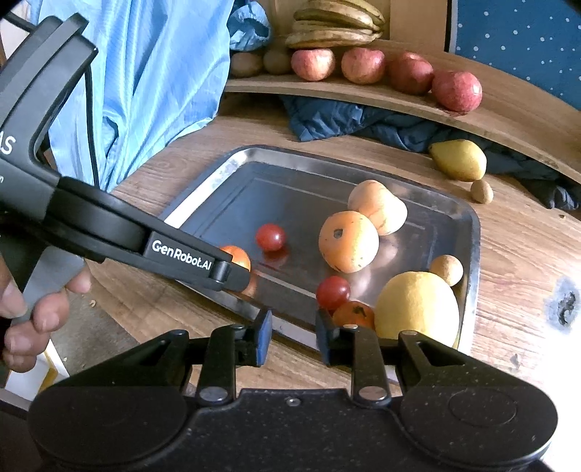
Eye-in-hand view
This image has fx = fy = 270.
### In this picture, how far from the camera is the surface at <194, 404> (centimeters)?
Somewhere near 5.1 cm.

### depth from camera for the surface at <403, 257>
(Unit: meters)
Maybe 0.223 m.

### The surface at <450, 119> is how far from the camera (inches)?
Close to 10.6 in.

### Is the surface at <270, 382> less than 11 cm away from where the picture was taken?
no

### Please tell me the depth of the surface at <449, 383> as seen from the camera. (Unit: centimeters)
The depth is 5.5 cm.

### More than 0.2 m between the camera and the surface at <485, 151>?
yes

